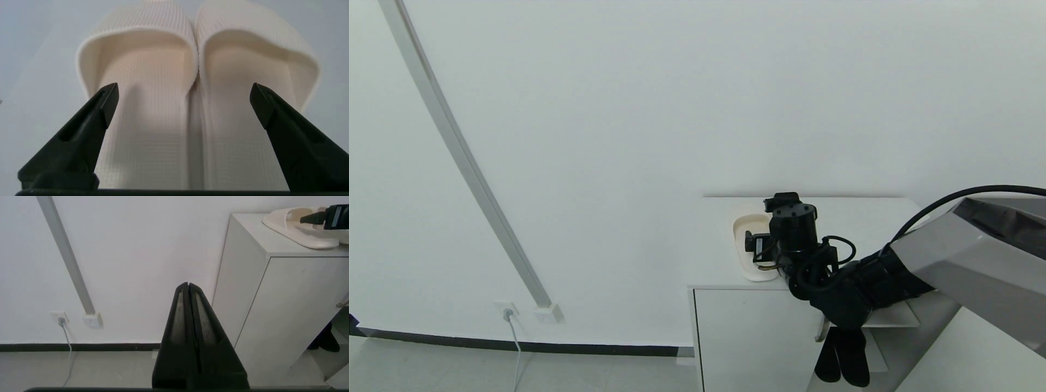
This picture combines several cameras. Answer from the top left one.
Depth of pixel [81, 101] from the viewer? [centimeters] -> 18.0 cm
